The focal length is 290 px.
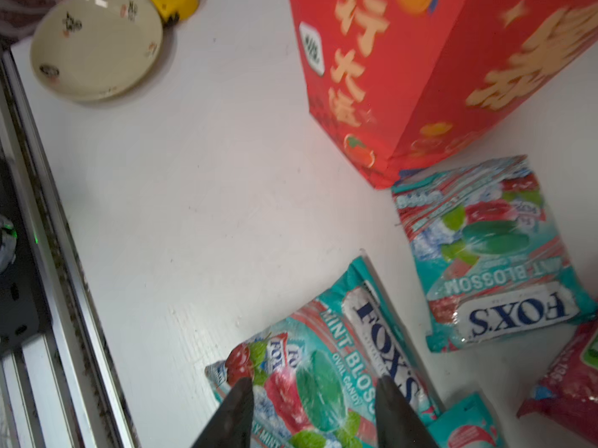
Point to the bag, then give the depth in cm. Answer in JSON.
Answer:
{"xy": [437, 65], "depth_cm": 13.3}

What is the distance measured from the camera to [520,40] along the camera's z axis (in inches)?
5.02

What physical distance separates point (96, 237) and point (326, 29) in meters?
0.28

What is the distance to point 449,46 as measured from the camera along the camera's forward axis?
123 millimetres

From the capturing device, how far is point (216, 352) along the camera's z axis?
258 mm

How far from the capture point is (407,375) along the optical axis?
8.28 inches

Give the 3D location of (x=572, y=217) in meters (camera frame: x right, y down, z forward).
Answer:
(0.260, -0.006, 0.255)

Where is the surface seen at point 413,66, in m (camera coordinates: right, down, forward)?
(0.059, -0.075, 0.143)

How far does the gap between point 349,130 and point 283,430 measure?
8.64 inches

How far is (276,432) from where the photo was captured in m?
0.19

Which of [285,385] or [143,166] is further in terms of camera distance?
[143,166]

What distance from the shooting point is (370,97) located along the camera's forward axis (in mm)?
189

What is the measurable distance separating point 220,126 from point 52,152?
0.619ft

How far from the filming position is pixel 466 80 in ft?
0.48

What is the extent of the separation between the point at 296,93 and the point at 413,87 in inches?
7.62

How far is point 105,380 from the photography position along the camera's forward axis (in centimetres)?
27.0

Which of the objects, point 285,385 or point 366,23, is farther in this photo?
point 285,385

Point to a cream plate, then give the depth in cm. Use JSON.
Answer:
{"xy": [96, 43], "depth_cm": 36.5}
